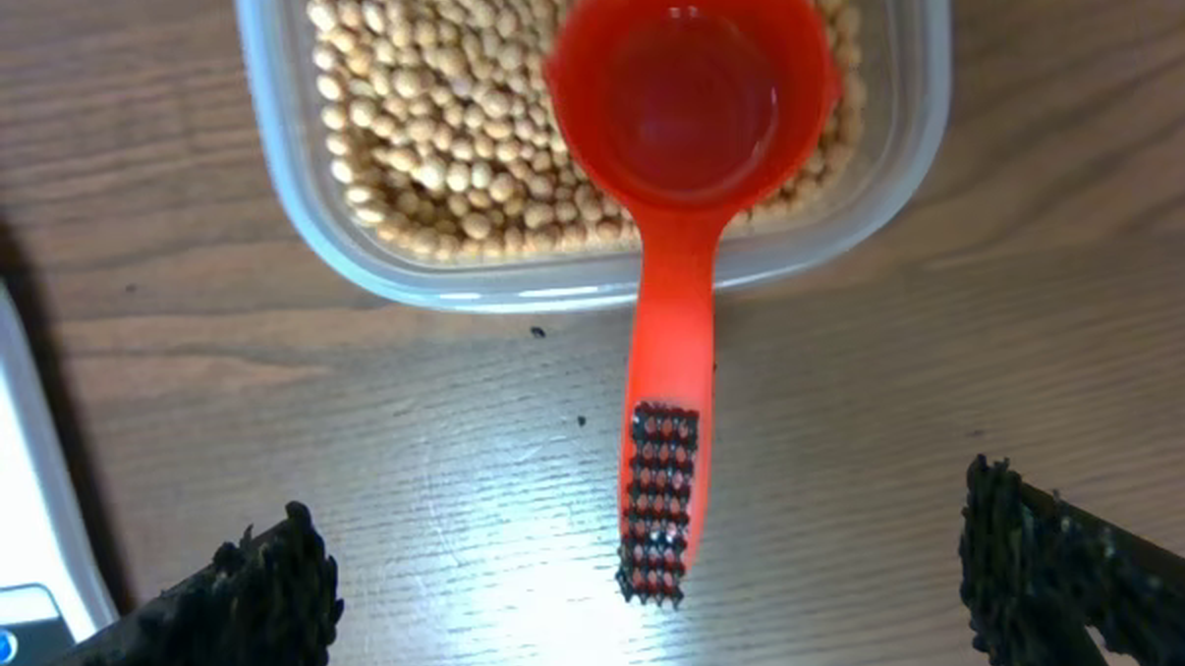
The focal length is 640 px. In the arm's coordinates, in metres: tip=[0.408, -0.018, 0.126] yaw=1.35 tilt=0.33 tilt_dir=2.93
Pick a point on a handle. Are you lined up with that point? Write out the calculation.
Handle: pixel (671, 358)
Spot straight below the gripper: (624, 440)
Error right in the picture ≈ 0.011 m
Error up in the picture ≈ 0.020 m
Picture right, in the arm's axes = (cos(yaw), sin(yaw)) = (cos(1.35), sin(1.35)) = (0.219, 0.976)
Picture up, in the arm's axes = (-sin(yaw), cos(yaw)) = (-0.976, 0.219)
Move = error right × picture right + error up × picture up = 0.011 × (0.219, 0.976) + 0.020 × (-0.976, 0.219) = (-0.017, 0.015) m
Target = tip + move = (0.408, -0.018) + (-0.017, 0.015) = (0.391, -0.003) m
Distance to move = √((-0.017)² + 0.015²) = 0.023 m
Lined up (within 0.02 m)? 0.023 ≥ 0.02, so no
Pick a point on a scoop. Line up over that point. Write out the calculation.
Scoop: pixel (692, 75)
Spot straight below the gripper: (624, 440)
Error right in the picture ≈ 0.016 m
Error up in the picture ≈ 0.088 m
Picture right, in the arm's axes = (cos(yaw), sin(yaw)) = (cos(1.35), sin(1.35)) = (0.219, 0.976)
Picture up, in the arm's axes = (-sin(yaw), cos(yaw)) = (-0.976, 0.219)
Move = error right × picture right + error up × picture up = 0.016 × (0.219, 0.976) + 0.088 × (-0.976, 0.219) = (-0.082, 0.035) m
Target = tip + move = (0.408, -0.018) + (-0.082, 0.035) = (0.326, 0.017) m
Distance to move = √((-0.082)² + 0.035²) = 0.089 m
Lined up before moving (within 0.02 m)? 0.089 ≥ 0.02, so no
